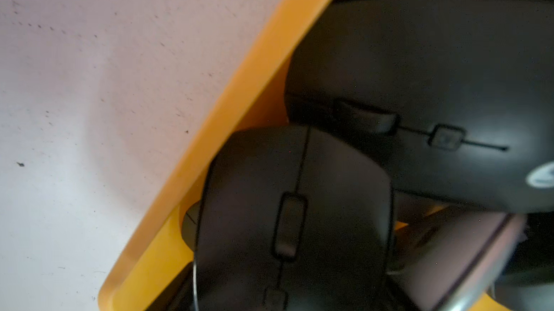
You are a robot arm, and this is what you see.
Give me the in-plane correction for aiming the gripper at the broad black plastic mouse seen at column 294, row 228.
1) 0 centimetres right; 4 centimetres up
2) 0 centimetres right; 4 centimetres down
1

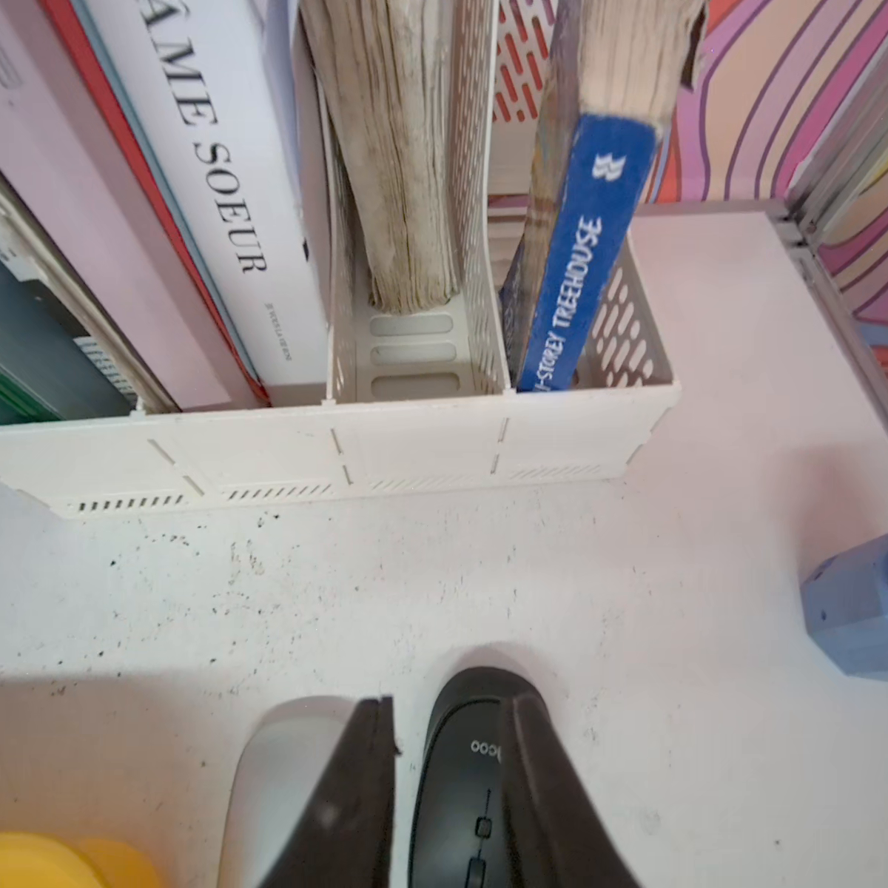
Give me the in-plane correction for aiming the gripper at the broad black plastic mouse seen at column 459, row 827.
1) 0 centimetres left; 15 centimetres up
2) 0 centimetres left; 15 centimetres down
2

